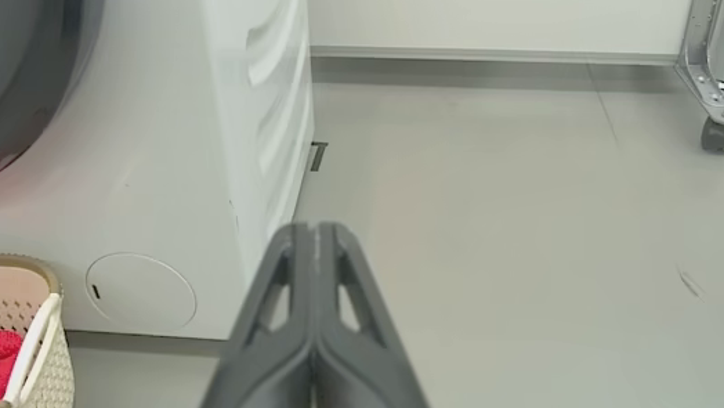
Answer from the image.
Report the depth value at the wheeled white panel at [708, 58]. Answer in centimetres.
~104.0 centimetres.
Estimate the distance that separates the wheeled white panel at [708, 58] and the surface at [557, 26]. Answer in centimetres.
~21.6 centimetres.
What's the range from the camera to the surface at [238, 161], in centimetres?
~54.5 centimetres.
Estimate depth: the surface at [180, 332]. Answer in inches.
~24.9 inches.
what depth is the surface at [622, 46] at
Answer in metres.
~1.054 metres.
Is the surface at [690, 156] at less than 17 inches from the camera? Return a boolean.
False
